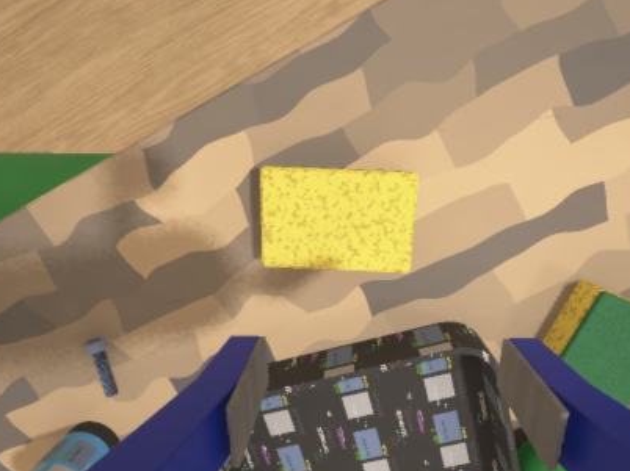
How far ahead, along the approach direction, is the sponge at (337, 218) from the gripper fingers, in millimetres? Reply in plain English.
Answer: It's 159 mm.
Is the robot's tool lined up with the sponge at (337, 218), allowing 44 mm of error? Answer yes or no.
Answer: Yes.
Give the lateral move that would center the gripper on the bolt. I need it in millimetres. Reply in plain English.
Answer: It comes to 204 mm left.
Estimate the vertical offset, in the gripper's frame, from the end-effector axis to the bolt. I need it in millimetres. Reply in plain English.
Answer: Go 104 mm down.
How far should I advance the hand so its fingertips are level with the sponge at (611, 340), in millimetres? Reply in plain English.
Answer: 158 mm.
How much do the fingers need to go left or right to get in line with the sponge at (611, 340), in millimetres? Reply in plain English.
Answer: It's 173 mm right.
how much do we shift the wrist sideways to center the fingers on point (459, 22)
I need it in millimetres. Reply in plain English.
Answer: It comes to 58 mm right.
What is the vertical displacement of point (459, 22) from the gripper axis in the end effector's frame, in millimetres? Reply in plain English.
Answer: Jog 131 mm up.
